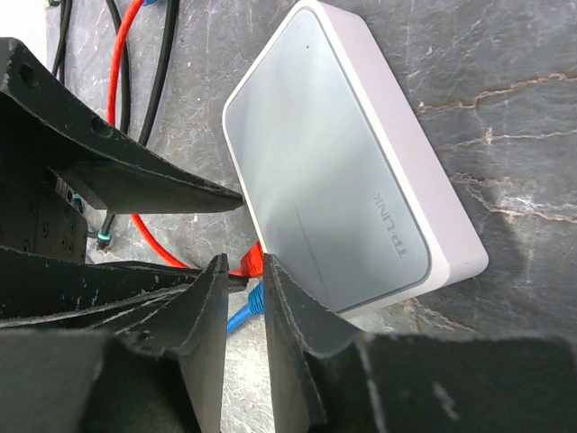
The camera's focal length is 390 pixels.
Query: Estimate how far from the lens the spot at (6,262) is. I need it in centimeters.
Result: About 9.7cm
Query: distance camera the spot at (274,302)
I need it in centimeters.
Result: About 9.8cm
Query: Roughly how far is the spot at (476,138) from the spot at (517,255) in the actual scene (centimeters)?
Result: About 3.4cm
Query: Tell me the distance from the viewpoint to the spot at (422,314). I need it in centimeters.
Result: About 13.2cm
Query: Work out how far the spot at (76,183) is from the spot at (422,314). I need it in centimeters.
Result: About 14.5cm
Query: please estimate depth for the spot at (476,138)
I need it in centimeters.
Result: About 11.6cm
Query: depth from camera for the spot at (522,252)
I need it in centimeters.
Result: About 10.9cm
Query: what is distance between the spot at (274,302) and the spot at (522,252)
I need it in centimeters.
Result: About 6.8cm
